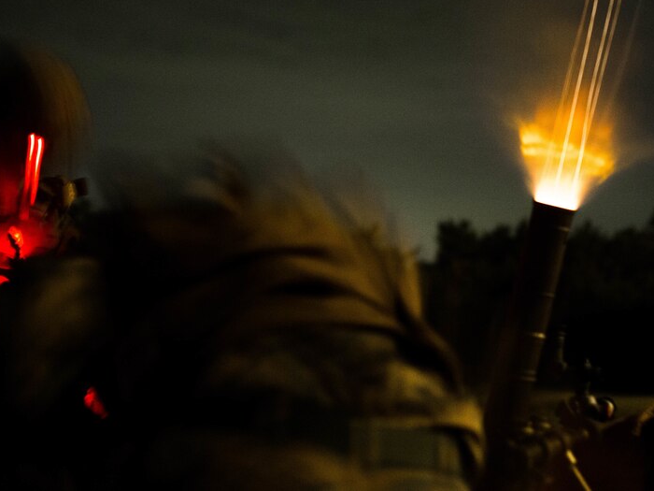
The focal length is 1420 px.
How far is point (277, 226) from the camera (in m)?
1.91
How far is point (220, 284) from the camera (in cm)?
188.1
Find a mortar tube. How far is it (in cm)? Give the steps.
Position in the image: (525, 327)
Edge pixels: (494, 471), (553, 207)
Size in the image = √((553 - 494)² + (471 - 207)²) = 271 px
Actual size ≈ 46.0 cm
Distance from the camera = focal length × actual size / size in the image = 1420 × 46.0 / 271 = 241.0 cm
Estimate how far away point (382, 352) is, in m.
1.85
